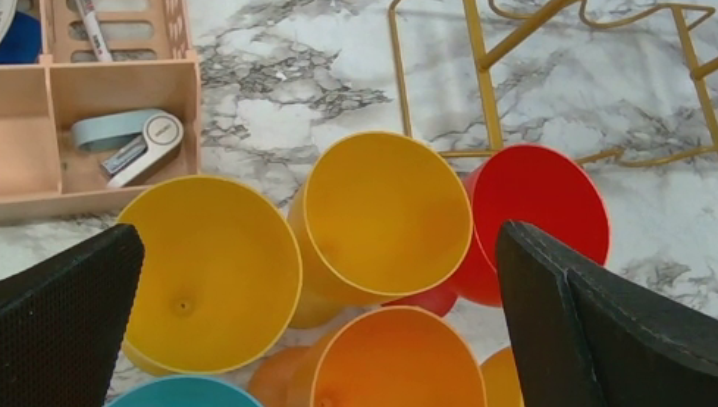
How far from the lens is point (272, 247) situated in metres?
0.299

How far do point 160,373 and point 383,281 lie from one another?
0.422 feet

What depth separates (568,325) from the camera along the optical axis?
0.346 ft

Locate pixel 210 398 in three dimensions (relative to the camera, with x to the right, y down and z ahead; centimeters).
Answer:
(-6.3, 8.2, 27.5)

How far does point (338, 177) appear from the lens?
0.332 metres

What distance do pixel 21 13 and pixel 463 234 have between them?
0.313m

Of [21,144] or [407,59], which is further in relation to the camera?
[407,59]

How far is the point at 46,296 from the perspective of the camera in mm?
102

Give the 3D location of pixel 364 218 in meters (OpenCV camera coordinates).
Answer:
(0.003, 0.008, 0.367)

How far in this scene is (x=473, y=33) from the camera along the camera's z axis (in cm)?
50.1

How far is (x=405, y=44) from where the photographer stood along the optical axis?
0.538 m

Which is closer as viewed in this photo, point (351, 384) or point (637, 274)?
point (351, 384)

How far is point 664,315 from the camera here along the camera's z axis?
91mm

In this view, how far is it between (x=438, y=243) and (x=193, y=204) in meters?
0.125

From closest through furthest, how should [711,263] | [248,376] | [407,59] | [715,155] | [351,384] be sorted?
[351,384] < [248,376] < [407,59] < [711,263] < [715,155]

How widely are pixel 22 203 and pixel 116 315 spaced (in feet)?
0.905

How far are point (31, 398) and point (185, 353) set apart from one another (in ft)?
0.750

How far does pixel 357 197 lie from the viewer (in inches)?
13.93

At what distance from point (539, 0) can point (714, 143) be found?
22.3cm

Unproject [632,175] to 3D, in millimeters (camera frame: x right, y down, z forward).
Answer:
(249, -26, 582)

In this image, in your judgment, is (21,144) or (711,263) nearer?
(21,144)

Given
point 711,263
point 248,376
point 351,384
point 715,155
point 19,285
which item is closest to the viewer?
point 19,285

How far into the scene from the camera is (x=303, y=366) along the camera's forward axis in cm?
28.9
